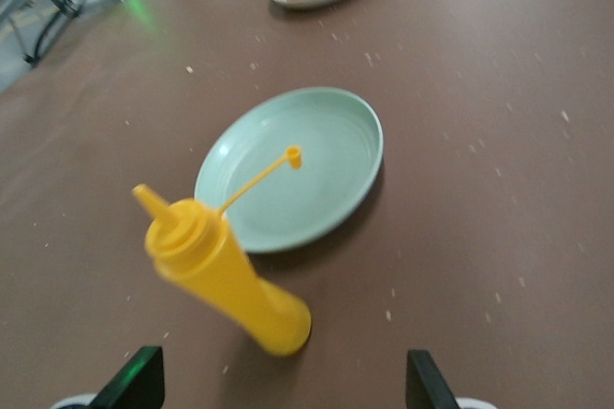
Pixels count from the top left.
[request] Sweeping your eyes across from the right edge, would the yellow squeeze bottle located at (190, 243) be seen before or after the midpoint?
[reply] after
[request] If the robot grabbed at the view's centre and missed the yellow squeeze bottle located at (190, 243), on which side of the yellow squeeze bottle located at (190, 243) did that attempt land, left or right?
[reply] right
